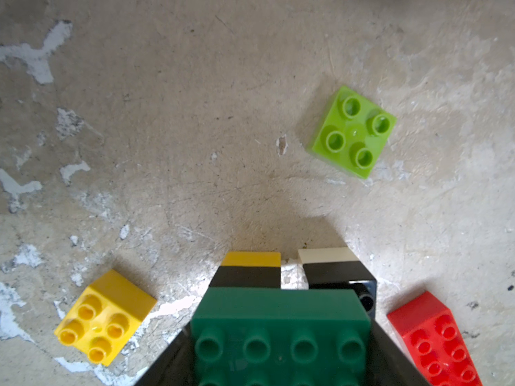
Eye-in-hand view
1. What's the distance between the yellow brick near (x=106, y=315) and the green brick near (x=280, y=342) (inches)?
Looks like 3.9 inches.
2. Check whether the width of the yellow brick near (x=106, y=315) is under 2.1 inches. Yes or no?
yes
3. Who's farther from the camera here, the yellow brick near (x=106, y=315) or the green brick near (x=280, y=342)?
The yellow brick lies farther out.
